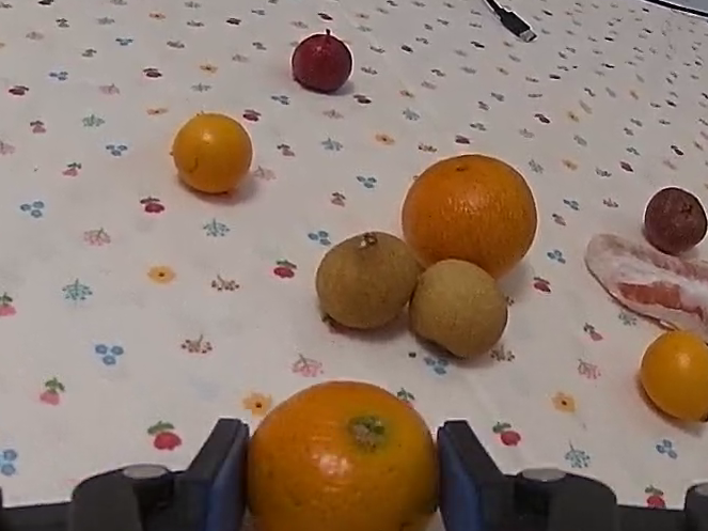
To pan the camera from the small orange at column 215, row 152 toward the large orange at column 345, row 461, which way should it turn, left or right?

right

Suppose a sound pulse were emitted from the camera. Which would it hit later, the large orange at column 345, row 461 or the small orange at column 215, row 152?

the small orange

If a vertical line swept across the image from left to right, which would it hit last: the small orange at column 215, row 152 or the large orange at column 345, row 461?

the large orange

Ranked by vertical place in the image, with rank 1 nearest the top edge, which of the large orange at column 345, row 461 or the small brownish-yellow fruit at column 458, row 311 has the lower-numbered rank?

the small brownish-yellow fruit

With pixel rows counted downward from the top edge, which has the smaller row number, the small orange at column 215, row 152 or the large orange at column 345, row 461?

the small orange

